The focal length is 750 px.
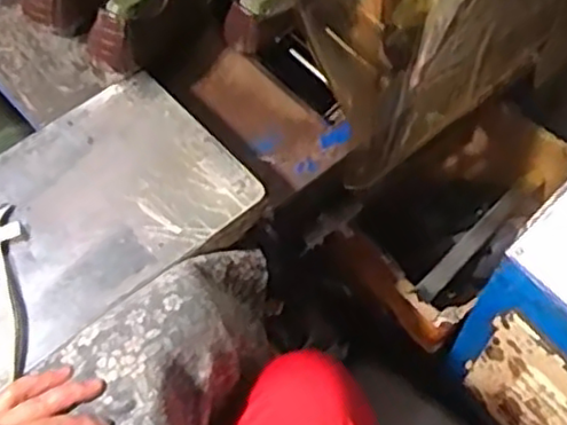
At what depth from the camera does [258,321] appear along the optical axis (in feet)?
2.611

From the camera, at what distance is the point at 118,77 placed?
0.826m

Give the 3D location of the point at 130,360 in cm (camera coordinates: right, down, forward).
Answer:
(-12.4, 11.9, 60.2)

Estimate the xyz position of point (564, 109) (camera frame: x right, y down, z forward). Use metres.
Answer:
(0.492, -0.181, 1.318)

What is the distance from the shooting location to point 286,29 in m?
0.947

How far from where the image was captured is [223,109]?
0.904m

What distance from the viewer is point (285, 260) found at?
1.020m

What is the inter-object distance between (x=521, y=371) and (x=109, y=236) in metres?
0.569

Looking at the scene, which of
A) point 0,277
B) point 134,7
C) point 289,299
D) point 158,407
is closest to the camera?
point 158,407

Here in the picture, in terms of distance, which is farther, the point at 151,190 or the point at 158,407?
the point at 151,190

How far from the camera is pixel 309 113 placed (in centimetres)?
88.7

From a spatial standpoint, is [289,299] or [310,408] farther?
[289,299]

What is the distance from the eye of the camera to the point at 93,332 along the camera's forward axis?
0.628 metres

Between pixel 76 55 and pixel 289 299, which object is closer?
pixel 76 55

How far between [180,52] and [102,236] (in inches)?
10.69

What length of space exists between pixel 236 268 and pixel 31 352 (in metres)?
0.213

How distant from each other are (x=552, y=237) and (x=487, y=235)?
380mm

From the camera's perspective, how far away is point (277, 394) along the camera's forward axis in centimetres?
65.4

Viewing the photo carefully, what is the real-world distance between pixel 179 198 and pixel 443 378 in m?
0.683

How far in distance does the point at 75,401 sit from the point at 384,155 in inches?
16.96

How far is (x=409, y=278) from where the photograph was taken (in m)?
1.148

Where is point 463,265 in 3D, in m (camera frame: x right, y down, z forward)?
(0.282, 0.083, 1.177)

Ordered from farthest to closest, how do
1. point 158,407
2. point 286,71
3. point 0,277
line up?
1. point 286,71
2. point 0,277
3. point 158,407
